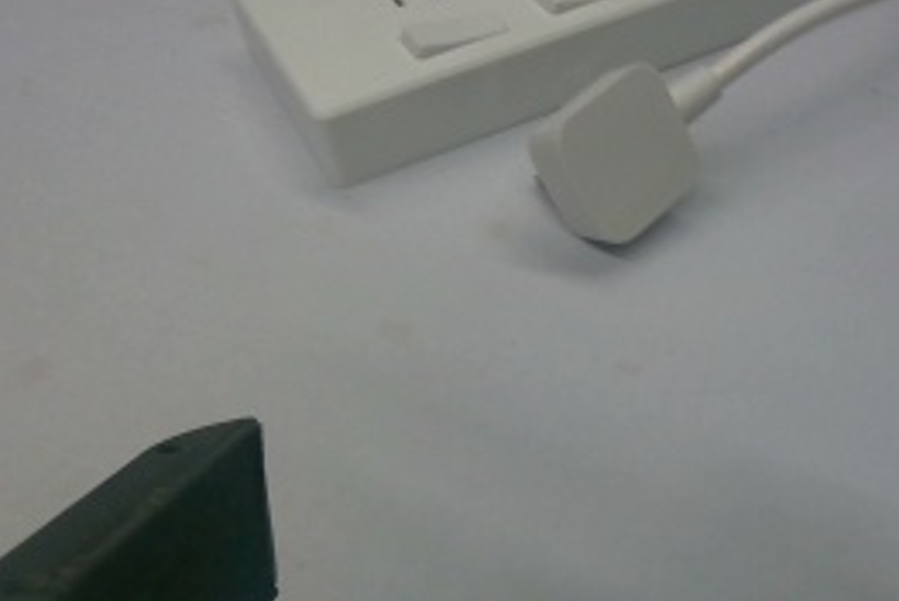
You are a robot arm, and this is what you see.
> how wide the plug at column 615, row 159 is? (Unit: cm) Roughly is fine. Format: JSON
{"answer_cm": 4}
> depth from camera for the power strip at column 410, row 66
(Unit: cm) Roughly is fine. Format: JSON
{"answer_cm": 21}
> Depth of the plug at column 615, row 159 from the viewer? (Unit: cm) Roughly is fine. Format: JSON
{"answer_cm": 18}
